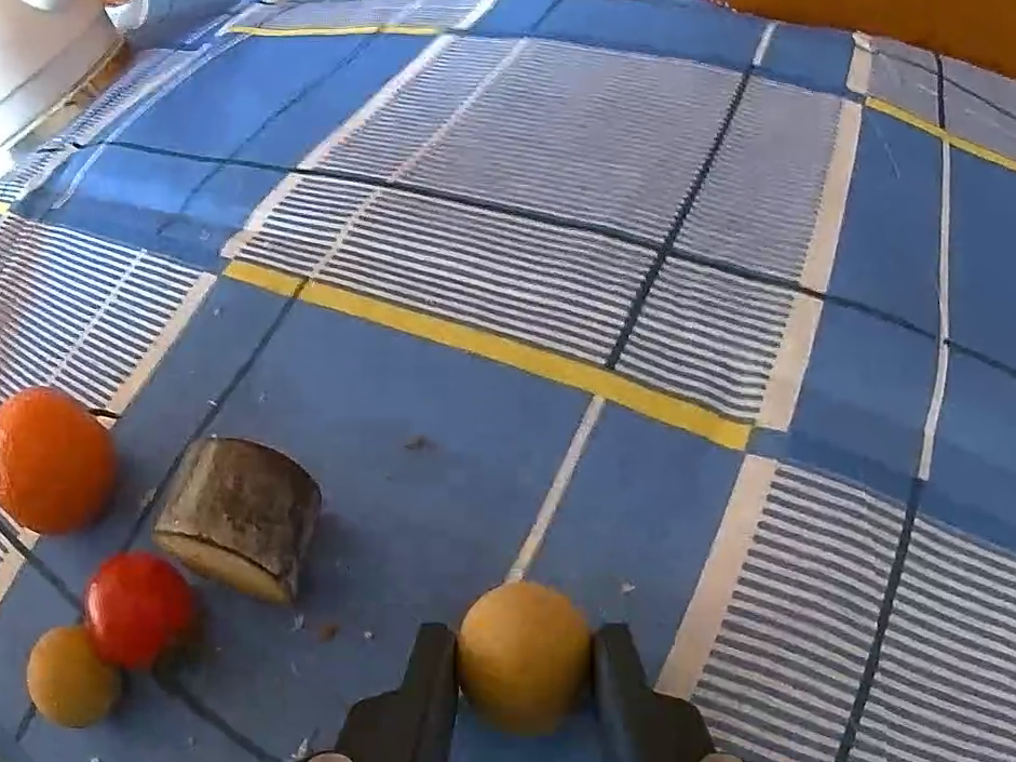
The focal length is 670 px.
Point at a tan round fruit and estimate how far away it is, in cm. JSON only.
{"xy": [524, 669], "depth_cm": 10.7}
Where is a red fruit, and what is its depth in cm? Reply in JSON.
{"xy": [140, 610], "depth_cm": 12.2}
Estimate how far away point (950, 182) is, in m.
0.175
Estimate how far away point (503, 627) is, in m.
0.110
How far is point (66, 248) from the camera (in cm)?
21.7
